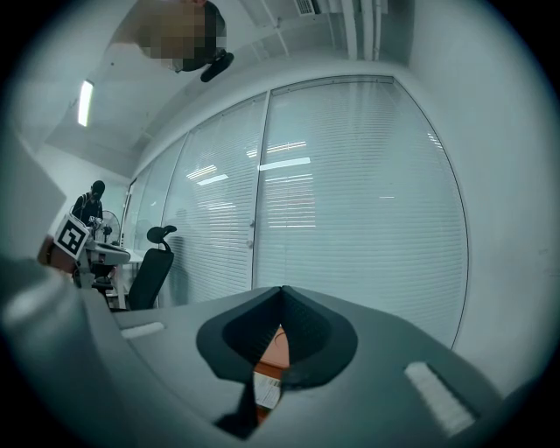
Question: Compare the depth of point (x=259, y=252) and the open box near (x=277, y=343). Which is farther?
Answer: point (x=259, y=252)

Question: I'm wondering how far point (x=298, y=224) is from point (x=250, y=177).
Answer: 0.39 m

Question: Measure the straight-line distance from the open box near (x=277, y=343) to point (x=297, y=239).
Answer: 0.40 m

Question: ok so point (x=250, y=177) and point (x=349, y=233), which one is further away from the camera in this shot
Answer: point (x=250, y=177)

